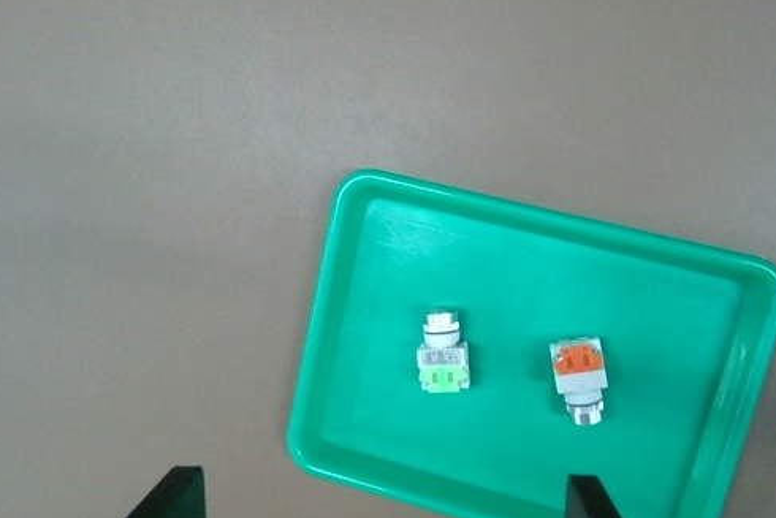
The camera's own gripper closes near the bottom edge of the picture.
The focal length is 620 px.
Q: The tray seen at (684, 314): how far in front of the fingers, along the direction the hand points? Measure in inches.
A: 11.9
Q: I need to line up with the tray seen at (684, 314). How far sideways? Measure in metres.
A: right: 0.207
